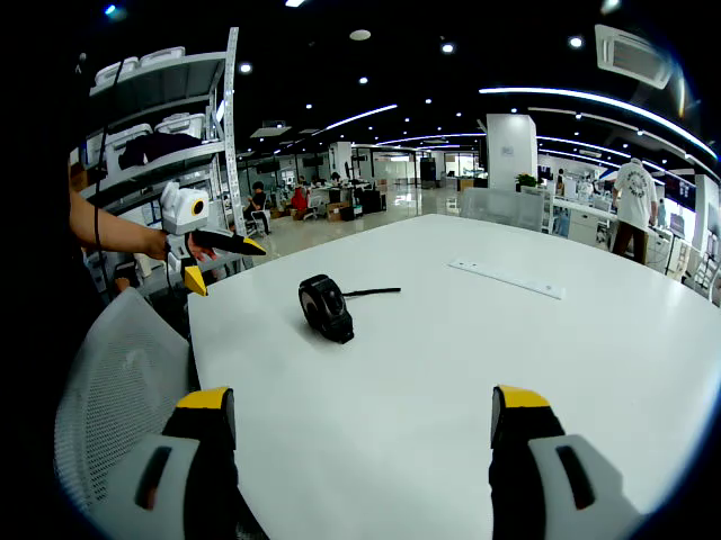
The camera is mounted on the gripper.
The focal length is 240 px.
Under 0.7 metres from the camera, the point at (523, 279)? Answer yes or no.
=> yes
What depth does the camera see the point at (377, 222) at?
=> The point at (377, 222) sits about 4.28 metres away.
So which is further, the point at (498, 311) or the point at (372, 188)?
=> It's the point at (372, 188).
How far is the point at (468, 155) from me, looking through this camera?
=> Approximately 4.97 metres.
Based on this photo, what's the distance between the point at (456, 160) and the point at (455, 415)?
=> Close to 6.21 metres.
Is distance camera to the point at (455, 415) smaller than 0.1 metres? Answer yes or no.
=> no
